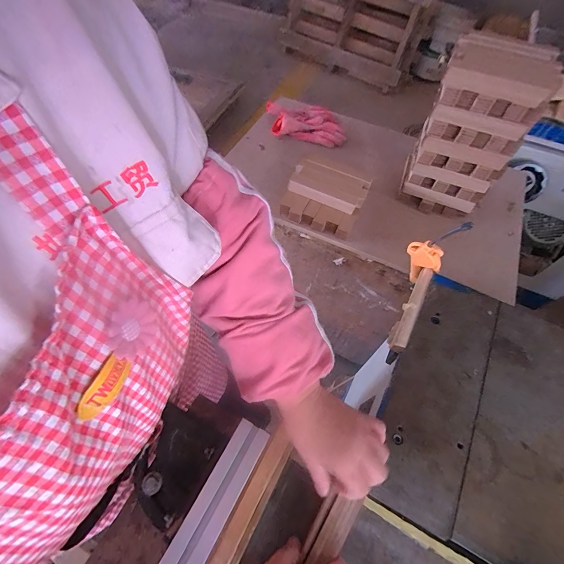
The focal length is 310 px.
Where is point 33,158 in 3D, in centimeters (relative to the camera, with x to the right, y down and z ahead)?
(-12.3, -6.1, 15.5)

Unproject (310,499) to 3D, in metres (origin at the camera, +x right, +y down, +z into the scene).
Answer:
(0.034, 0.261, 0.375)

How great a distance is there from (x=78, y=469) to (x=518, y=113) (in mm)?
748

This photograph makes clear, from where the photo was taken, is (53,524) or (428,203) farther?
(428,203)

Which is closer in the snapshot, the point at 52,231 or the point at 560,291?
the point at 52,231

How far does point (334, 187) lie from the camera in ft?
2.324

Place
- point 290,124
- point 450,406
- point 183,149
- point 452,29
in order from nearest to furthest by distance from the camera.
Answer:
point 183,149
point 450,406
point 290,124
point 452,29

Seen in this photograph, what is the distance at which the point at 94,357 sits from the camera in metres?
0.182

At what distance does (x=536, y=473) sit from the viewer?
1.309 feet

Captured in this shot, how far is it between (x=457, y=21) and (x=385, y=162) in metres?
1.992

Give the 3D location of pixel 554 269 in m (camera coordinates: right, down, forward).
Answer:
(1.036, -0.048, 1.187)

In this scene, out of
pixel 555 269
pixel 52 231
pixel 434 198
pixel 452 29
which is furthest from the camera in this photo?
pixel 452 29

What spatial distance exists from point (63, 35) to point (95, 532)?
59.0 centimetres

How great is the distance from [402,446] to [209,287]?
0.326 metres

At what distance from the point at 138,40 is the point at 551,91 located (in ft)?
1.983

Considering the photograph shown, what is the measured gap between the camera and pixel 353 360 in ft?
3.901

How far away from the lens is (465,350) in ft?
1.564

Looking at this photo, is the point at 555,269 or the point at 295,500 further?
the point at 555,269

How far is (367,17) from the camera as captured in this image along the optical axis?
2.169 meters

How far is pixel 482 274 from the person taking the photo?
2.423ft

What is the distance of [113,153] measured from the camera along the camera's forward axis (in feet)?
0.591

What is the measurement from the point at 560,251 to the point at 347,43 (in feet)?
6.848

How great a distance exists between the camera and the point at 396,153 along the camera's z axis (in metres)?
0.865
